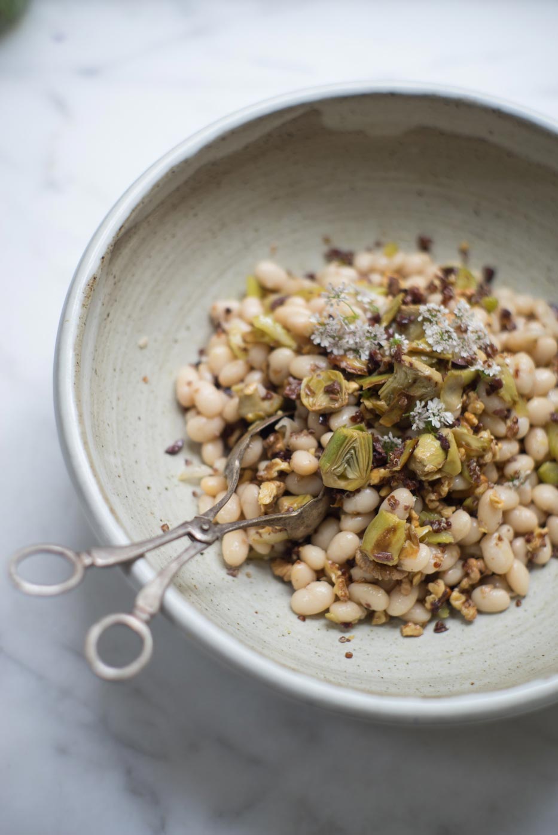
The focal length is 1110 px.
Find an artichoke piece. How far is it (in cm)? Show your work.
Position in the image: (407, 387)
Edges: (380, 421), (429, 366)
Span in pixels = sqrt((429 - 380)^2 + (421 - 366)^2) = 74 px
Actual span: about 3.0 cm
Depth = focal length * actual span / span in pixels = 1110 * 3.0 / 74 = 45.0 cm
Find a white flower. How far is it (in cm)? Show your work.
Position in the image: (348, 335)
Edges: (312, 332), (386, 341)
Span in pixels = sqrt((386 - 312)^2 + (341 - 332)^2) = 75 px
Actual span: about 3.1 cm
Depth = focal length * actual span / span in pixels = 1110 * 3.1 / 75 = 45.9 cm
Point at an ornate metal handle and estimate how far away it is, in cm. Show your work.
Position in the image: (136, 620)
Edges: (98, 674), (193, 542)
Span in pixels = sqrt((193 - 98)^2 + (674 - 542)^2) = 163 px
Actual span: about 5.7 cm
Depth = focal length * actual span / span in pixels = 1110 * 5.7 / 163 = 38.8 cm
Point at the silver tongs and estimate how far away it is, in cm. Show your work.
Position in the image: (165, 577)
Edges: (31, 595), (323, 492)
Span in pixels = sqrt((323 - 31)^2 + (595 - 492)^2) = 310 px
Actual span: about 11.2 cm
Depth = focal length * actual span / span in pixels = 1110 * 11.2 / 310 = 40.1 cm
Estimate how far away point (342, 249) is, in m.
0.557
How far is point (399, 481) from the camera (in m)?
0.458
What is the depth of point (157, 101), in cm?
58.3
